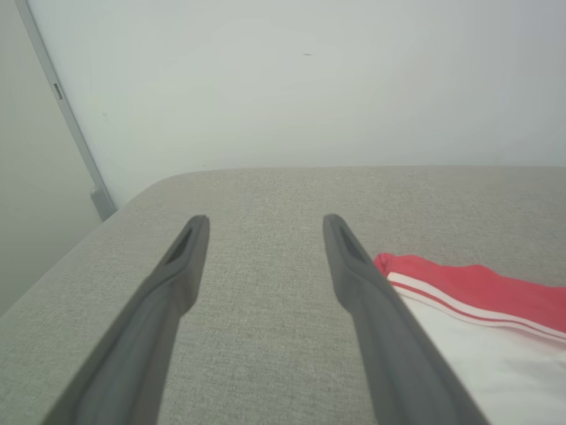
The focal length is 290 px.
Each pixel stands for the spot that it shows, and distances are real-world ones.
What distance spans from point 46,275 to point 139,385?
387 millimetres

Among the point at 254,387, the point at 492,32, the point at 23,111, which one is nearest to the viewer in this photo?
the point at 254,387

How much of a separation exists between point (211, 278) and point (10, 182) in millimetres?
620

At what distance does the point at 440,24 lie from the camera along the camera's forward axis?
47.8 cm

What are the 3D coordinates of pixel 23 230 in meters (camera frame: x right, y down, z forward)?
(-0.595, 0.042, 0.631)

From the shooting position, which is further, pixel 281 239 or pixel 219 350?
pixel 281 239

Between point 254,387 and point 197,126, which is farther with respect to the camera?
point 197,126

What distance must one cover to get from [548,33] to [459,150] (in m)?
0.232

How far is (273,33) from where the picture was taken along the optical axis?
537 millimetres

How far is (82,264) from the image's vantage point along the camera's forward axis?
33.9 cm

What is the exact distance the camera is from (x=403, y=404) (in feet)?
0.182

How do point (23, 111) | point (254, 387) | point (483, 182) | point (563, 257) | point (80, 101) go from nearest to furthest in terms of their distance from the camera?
point (254, 387), point (563, 257), point (483, 182), point (23, 111), point (80, 101)

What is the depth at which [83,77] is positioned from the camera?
659mm

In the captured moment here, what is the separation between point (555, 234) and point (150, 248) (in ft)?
1.400

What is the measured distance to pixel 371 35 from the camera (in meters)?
0.507

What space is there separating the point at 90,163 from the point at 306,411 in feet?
2.843

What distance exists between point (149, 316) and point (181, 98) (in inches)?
26.48

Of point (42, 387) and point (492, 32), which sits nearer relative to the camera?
point (42, 387)

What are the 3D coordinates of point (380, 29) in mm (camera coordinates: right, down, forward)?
(173, -326, 500)

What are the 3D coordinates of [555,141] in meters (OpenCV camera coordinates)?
(0.524, -0.135, 0.540)

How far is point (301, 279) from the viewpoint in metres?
0.268

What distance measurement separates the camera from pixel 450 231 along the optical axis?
299 millimetres

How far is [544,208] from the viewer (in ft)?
1.029
